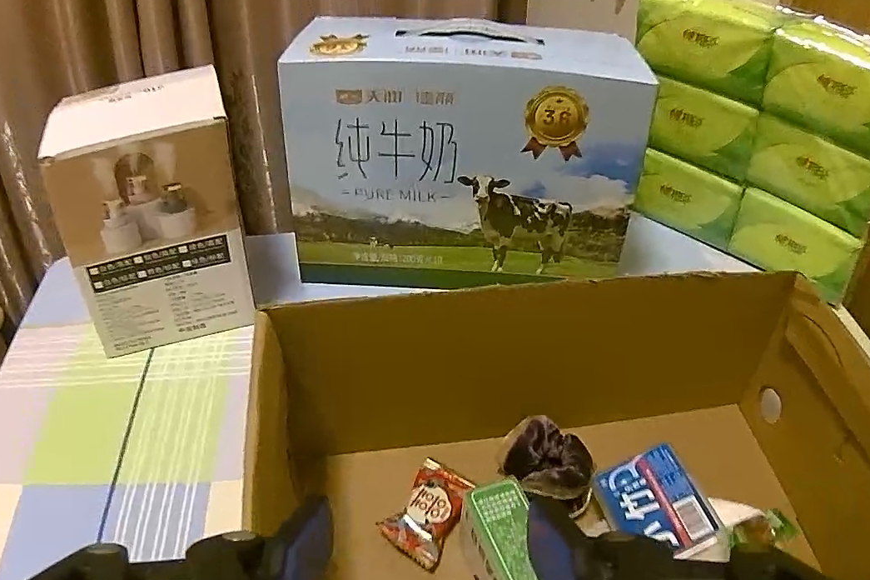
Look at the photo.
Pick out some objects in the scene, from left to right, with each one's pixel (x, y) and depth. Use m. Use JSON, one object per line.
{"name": "white brown product box", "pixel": [138, 177], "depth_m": 0.367}
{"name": "red snack packet", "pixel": [435, 507], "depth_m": 0.361}
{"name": "blue milk box", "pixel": [459, 152], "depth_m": 0.436}
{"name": "dark brown scrunchie", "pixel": [546, 460], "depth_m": 0.364}
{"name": "blue milk box", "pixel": [651, 494], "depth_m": 0.325}
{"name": "green tissue pack", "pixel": [673, 192], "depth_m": 0.580}
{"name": "green tissue pack", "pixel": [710, 131], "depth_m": 0.512}
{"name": "green tissue pack", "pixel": [771, 232], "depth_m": 0.528}

